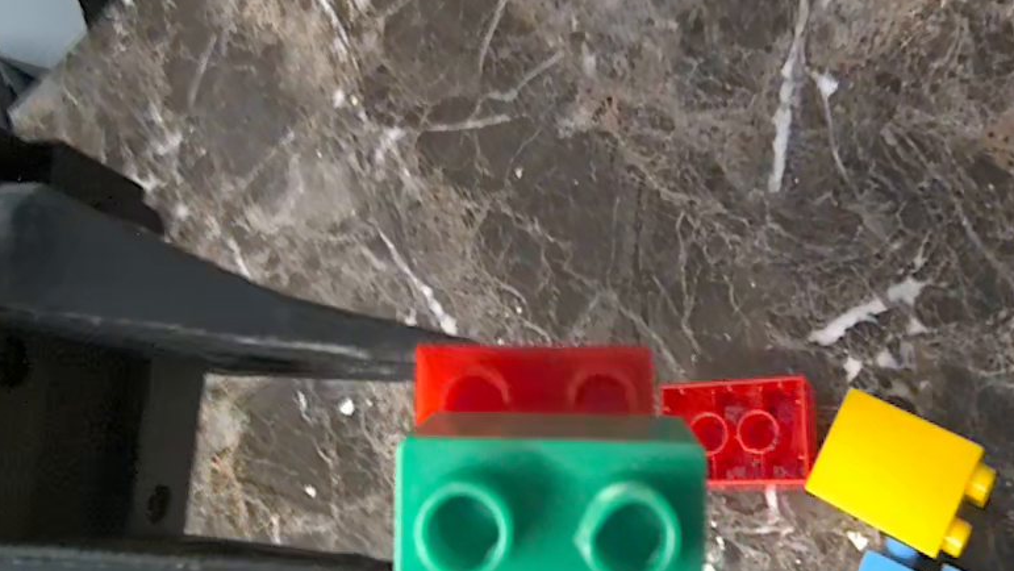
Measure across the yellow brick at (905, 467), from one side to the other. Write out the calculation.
Real size ≈ 3.1 cm
Opposite edges: (877, 526), (928, 423)
Size in pixels = √((928 − 877)² + (526 − 423)²) = 115 px
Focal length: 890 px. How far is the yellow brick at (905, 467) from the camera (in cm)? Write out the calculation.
Distance = focal length × real size / size in pixels = 890 × 3.1 / 115 = 24.0 cm
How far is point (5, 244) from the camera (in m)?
0.143
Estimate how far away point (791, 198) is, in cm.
31.9
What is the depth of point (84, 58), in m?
0.538
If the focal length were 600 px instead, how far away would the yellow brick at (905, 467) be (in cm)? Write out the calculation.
Distance = focal length × real size / size in pixels = 600 × 3.1 / 115 = 16.2 cm
